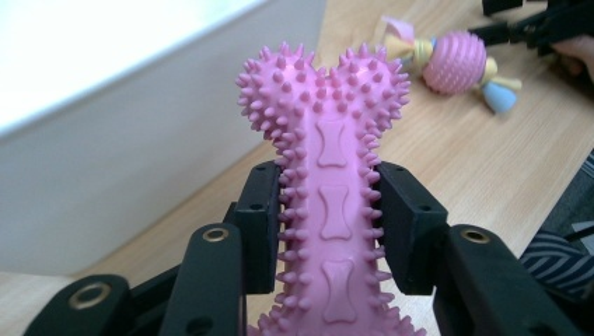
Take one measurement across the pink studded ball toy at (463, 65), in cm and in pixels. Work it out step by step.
True size: about 14.3 cm
Opposite edges: (386, 39), (520, 85)
Size in the image = sqrt((520 - 386)^2 + (85 - 39)^2) = 142 px
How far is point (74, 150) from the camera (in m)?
0.121
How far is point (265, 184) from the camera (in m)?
0.086
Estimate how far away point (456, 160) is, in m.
0.285
